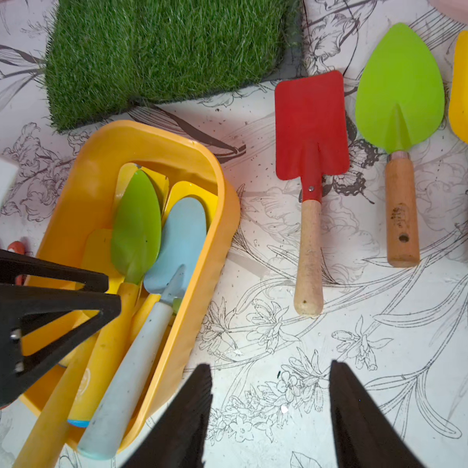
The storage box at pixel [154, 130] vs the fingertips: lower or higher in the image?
higher
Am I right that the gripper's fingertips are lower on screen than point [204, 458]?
no
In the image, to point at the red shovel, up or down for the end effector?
up
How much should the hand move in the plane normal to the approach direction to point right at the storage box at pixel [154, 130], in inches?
4.0 to the left, then 2.3 up
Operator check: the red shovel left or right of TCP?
right
